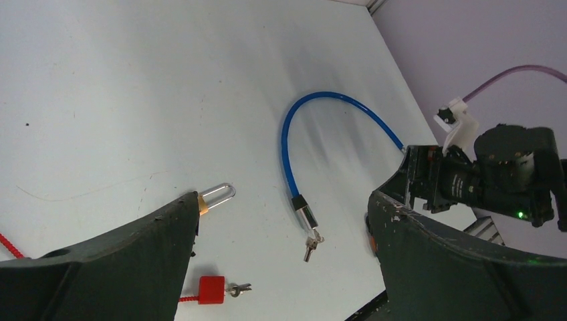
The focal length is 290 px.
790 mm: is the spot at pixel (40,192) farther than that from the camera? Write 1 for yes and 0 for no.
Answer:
0
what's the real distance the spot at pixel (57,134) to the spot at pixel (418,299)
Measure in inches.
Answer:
17.2 in
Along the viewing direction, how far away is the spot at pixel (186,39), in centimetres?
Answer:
51.5 cm
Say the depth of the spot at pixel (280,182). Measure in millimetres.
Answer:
500 mm
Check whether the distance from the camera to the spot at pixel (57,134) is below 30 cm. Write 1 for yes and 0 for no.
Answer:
0
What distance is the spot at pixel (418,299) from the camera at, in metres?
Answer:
0.091 m
